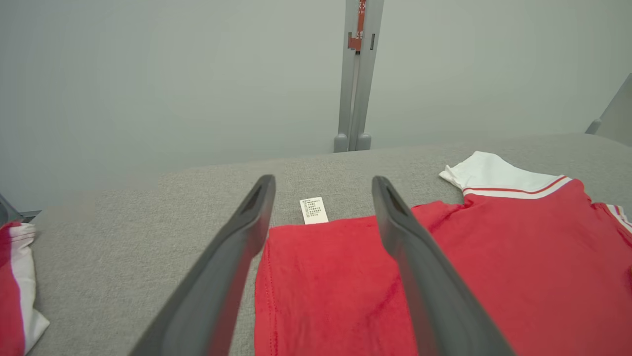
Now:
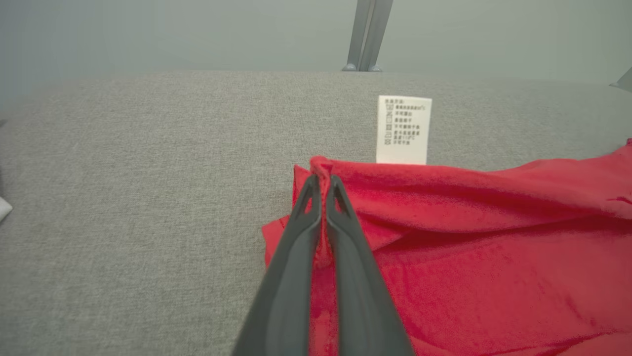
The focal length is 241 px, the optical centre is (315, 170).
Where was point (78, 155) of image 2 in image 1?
[103, 268]
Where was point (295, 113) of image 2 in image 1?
[284, 210]
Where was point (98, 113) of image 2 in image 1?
[120, 223]
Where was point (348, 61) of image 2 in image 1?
[339, 132]
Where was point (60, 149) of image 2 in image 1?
[88, 262]
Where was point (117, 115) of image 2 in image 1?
[135, 225]
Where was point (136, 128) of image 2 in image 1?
[151, 237]
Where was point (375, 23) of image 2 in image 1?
[359, 100]
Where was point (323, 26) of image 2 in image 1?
[313, 107]
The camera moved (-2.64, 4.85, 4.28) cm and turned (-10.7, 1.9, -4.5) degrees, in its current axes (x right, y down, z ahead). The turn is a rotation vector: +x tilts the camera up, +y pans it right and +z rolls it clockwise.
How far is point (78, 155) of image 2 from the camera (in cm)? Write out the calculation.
In image 1: (103, 268)
Lens distortion: too large to triangulate
Depth by eye ≈ 18.9 cm
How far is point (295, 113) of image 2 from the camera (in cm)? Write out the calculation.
In image 1: (284, 210)
Lens distortion: small
Without the rotation = (284, 210) rotated by (10.7, -1.9, 4.5) degrees = (275, 162)
Parallax in y = 162 - 113 = 49 px
Pixels from centre = 162 - 170 = -8 px
Depth = (focal length · move down - pixels from centre · move ahead) / parallax = (241 · 4.85 - (-8) · 4.28) / 49 = (1168.85 - (-34.24)) / 49 = 1203.09 / 49 = 24.6 cm
